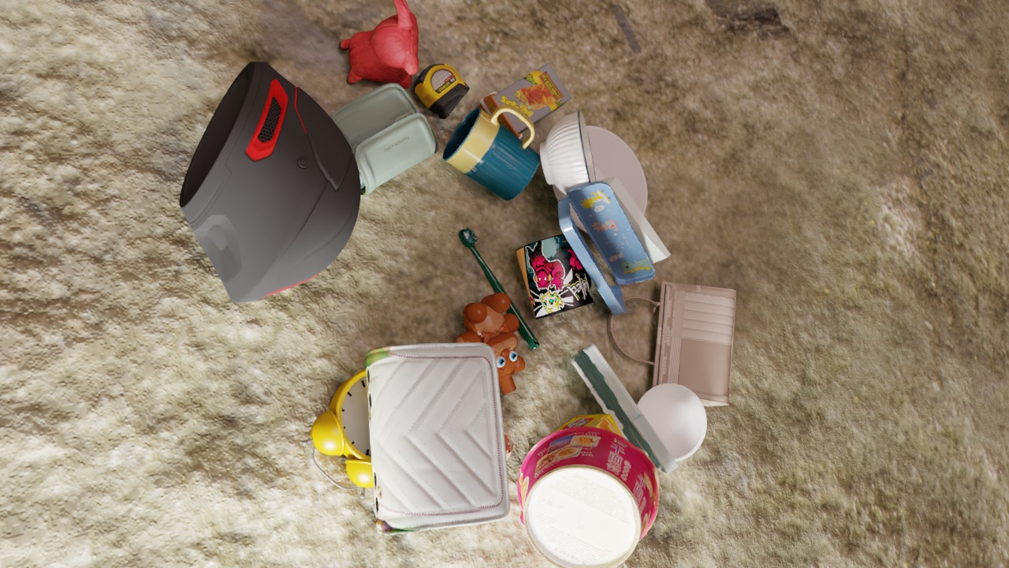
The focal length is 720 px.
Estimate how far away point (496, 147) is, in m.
0.92
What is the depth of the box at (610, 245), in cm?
98.7
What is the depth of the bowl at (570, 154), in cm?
98.5
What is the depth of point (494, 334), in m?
0.90
